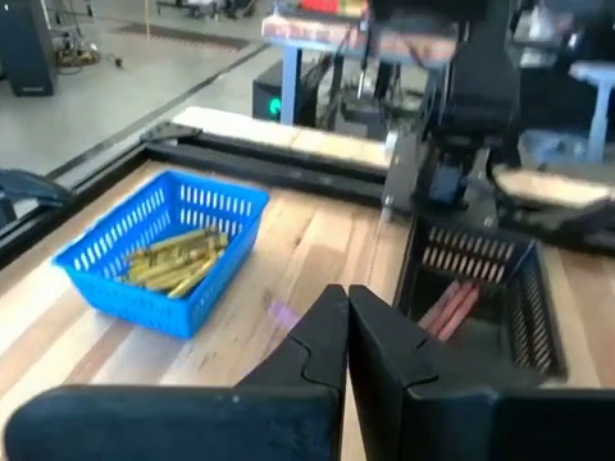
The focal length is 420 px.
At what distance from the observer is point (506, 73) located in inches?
15.00

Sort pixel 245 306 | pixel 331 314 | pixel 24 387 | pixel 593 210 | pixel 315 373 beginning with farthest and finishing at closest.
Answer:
pixel 593 210 → pixel 245 306 → pixel 24 387 → pixel 331 314 → pixel 315 373

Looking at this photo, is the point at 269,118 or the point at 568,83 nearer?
the point at 568,83

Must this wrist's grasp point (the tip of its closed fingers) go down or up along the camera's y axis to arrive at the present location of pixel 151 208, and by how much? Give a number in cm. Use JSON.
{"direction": "up", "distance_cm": 4.1}

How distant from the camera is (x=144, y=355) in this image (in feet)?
0.99

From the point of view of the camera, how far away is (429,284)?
38.2 cm

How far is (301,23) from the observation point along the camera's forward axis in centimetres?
147.1

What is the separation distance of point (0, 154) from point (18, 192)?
7.698ft

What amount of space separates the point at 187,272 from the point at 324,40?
1.35 meters

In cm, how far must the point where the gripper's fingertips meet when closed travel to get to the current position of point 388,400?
4.2

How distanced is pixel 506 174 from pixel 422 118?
221mm

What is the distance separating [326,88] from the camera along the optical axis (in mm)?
2556

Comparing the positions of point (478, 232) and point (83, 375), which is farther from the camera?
point (478, 232)

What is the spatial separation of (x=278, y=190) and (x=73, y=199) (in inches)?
8.68

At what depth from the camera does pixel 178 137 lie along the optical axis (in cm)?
55.1

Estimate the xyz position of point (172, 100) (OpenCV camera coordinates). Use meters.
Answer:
(-0.997, -0.960, 3.071)

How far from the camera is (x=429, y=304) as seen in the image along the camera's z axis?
0.36 meters

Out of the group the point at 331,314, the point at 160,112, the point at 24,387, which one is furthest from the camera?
the point at 160,112

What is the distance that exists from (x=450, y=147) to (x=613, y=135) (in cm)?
160.9

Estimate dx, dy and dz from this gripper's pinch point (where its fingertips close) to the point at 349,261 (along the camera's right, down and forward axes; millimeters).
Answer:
(30, 11, 299)

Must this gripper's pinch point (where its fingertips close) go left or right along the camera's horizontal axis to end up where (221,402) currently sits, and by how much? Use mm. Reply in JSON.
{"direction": "left", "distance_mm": 18}

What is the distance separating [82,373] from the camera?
0.29 m

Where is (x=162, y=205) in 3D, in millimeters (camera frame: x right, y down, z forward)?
(-141, -24, 404)

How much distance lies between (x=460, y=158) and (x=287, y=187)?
7.90 inches

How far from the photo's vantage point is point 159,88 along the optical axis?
326.0cm

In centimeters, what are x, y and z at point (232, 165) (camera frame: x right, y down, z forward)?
(-9.3, -8.0, 51.5)

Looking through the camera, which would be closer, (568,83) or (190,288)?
(190,288)
